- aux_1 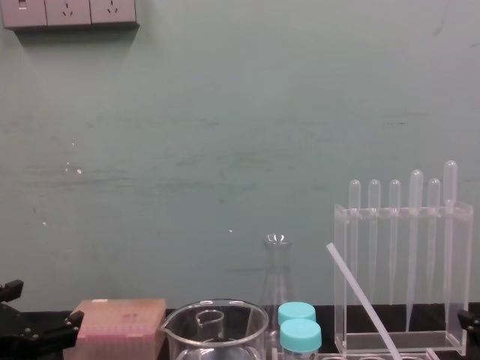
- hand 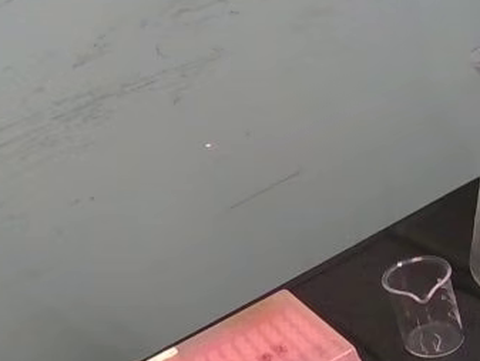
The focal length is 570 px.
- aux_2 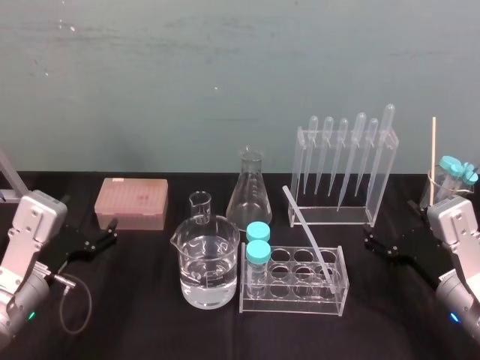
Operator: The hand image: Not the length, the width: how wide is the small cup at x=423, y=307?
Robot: 3.4 cm.
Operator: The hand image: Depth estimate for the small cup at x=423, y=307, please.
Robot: 31.4 cm.
